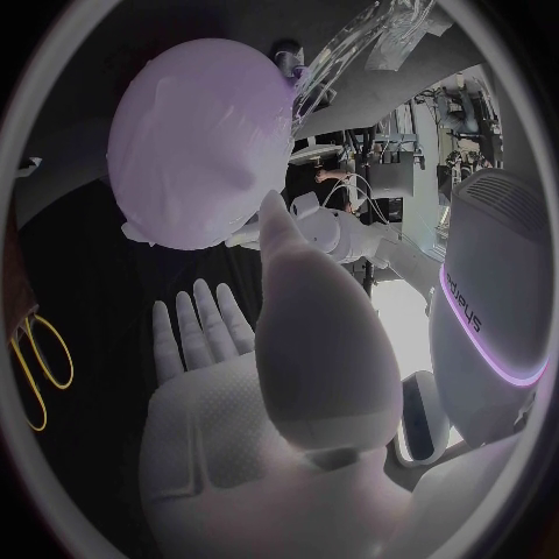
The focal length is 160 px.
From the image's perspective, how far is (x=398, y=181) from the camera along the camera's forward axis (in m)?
1.036

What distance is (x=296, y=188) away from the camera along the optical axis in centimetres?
235.2

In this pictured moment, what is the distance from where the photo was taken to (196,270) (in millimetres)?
791

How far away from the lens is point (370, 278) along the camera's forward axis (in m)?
0.666

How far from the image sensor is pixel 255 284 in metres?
1.517

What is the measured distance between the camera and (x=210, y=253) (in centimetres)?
94.0

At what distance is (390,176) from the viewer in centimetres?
105.7
